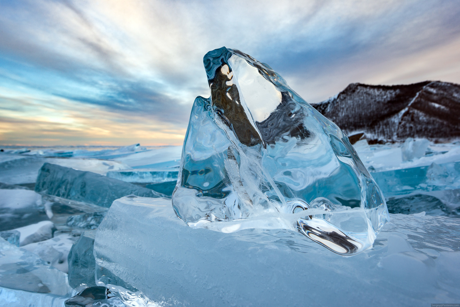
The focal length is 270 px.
the spot at pixel (x=80, y=261) to the clear ice shard at (x=273, y=159) straight line	58 cm
straight-line distance the spot at pixel (x=338, y=223) to the spot at pixel (x=295, y=162)	13 cm
farther from viewpoint the clear ice shard at (x=273, y=159) vs the spot at pixel (x=80, y=261)	the spot at pixel (x=80, y=261)
camera-to-spot at pixel (x=338, y=223) distance	47 cm
range to the spot at pixel (x=295, y=162)	50 cm
